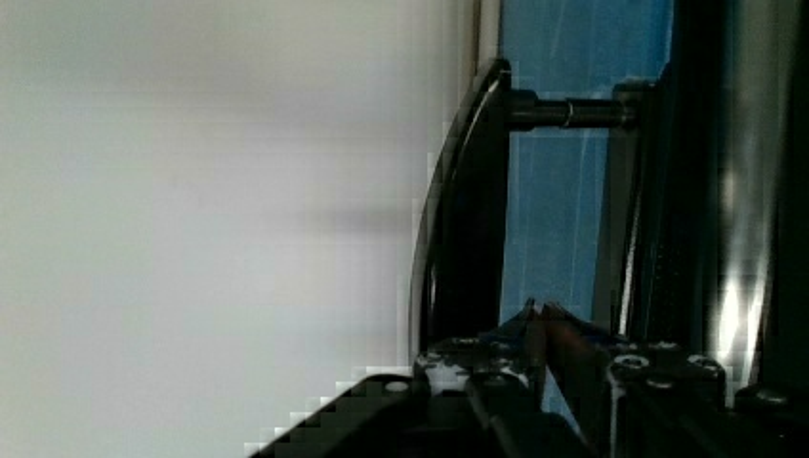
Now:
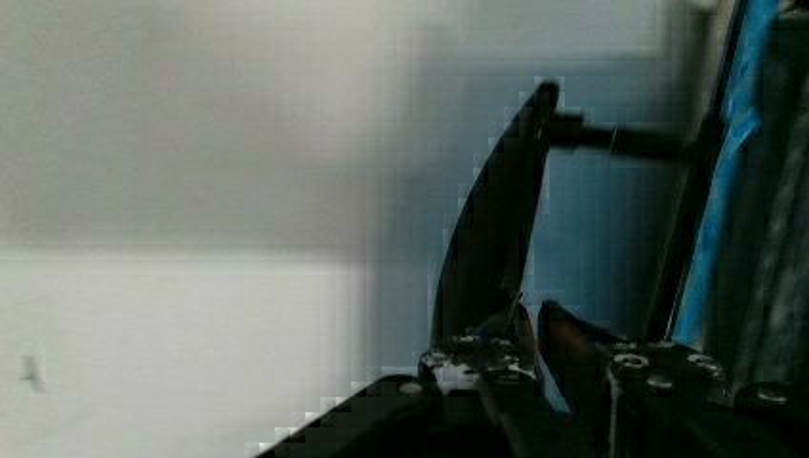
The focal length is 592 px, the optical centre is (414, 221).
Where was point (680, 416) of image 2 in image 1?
on the gripper
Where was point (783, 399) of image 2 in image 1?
on the gripper
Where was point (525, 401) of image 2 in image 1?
on the gripper
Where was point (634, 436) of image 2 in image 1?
on the gripper
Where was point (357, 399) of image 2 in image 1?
on the gripper
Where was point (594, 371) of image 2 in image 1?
on the gripper
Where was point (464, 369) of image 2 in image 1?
on the gripper
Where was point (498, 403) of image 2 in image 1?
on the gripper
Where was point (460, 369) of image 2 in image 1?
on the gripper
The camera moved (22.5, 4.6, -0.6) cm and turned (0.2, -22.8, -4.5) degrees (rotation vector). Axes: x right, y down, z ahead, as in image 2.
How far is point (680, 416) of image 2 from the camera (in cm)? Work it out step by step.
Same point in image 1: it moves with the camera, so can't triangulate
Estimated depth ≈ 10.5 cm
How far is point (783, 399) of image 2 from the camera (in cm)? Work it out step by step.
Same point in image 1: it moves with the camera, so can't triangulate
Estimated depth ≈ 11.0 cm
